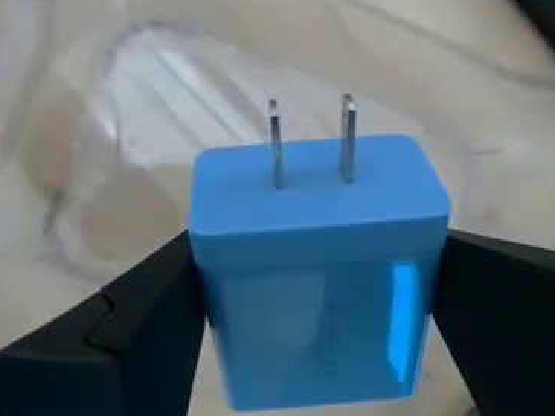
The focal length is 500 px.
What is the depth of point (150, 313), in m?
0.07
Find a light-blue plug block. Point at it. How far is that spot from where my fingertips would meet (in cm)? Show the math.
Where the fingertips would meet: at (322, 252), depth ≈ 10.9 cm
Light-blue plug block: at (319, 268), depth ≈ 8.6 cm
Forward = object depth − fingertip depth = 8.6 − 10.9 = -2.3 cm
Right of the fingertips ≈ -0.3 cm
Down from the fingertips ≈ -0.1 cm
Total distance = √(forward² + right² + down²) = √((-2.3)² + (-0.3)² + (-0.1)²) = 2.3 cm
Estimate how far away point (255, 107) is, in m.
0.28
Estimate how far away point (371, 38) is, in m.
0.29
